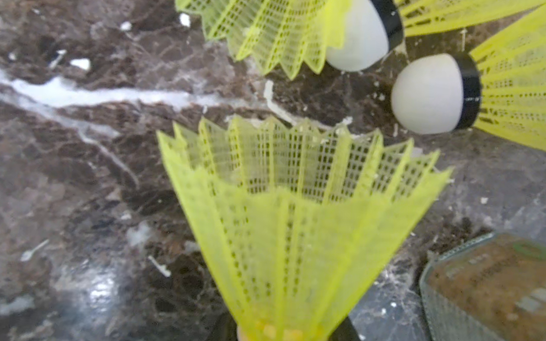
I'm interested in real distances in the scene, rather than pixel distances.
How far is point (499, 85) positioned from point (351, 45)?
51mm

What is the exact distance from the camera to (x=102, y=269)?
108 mm

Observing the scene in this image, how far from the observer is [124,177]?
0.350 feet

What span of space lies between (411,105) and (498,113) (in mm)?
28

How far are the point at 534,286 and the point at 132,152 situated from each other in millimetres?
139

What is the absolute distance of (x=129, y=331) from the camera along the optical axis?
0.110 meters

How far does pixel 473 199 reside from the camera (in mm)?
125

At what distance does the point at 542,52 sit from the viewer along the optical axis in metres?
0.086

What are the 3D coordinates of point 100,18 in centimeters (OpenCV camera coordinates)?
(-6.1, -5.0, 10.2)

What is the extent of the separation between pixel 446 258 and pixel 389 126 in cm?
5.7

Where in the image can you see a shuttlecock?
(295, 243)

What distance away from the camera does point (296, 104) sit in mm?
113

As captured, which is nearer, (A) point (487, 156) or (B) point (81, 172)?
(B) point (81, 172)

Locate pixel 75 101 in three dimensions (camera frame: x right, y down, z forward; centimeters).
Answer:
(-6.9, -2.3, 10.3)

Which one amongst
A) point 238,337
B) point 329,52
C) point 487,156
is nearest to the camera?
point 238,337

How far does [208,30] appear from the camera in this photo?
10.7cm

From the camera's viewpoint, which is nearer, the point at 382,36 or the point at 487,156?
the point at 382,36

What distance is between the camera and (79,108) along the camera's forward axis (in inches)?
4.07
